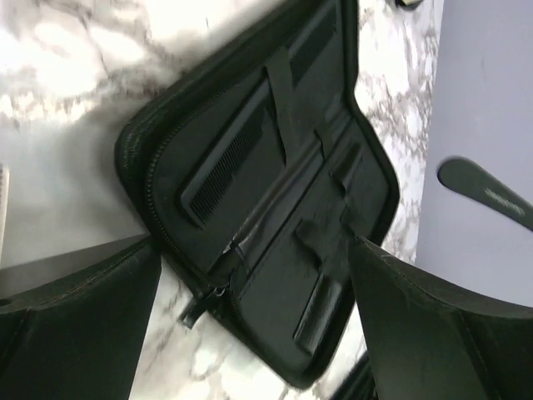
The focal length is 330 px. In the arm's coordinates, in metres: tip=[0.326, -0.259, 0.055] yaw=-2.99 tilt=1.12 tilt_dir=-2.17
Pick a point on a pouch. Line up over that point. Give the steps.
Pouch: pixel (254, 167)
Where the gripper would land: (209, 236)
Offset right in the image ≈ 0.035 m
Offset up in the image ≈ 0.033 m
Image right, in the arm's axes = (cos(yaw), sin(yaw)) = (cos(-2.99), sin(-2.99)) = (-0.989, -0.151)
Image up, in the arm's axes = (-sin(yaw), cos(yaw)) = (0.151, -0.989)
Move = offset right × image right + offset up × image up = 0.035 × (-0.989, -0.151) + 0.033 × (0.151, -0.989) = (-0.030, -0.038) m
Target = tip + move = (0.326, -0.259) + (-0.030, -0.038) = (0.296, -0.297) m
Distance to move = √((-0.030)² + (-0.038)²) = 0.048 m
Lined up to begin with (within 0.02 m)? 0.048 ≥ 0.02, so no
